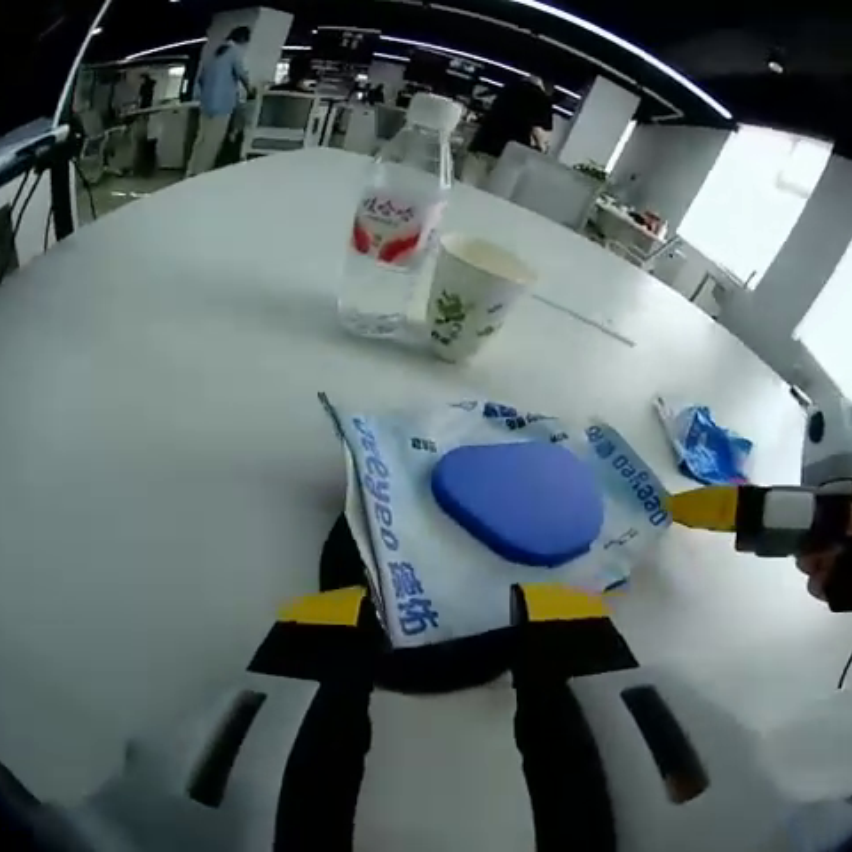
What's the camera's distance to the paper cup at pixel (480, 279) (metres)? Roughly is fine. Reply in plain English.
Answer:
In this image, the depth of the paper cup at pixel (480, 279) is roughly 0.23 metres.
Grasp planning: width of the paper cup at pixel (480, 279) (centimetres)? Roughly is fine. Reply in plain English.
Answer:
The true width of the paper cup at pixel (480, 279) is 6 centimetres.
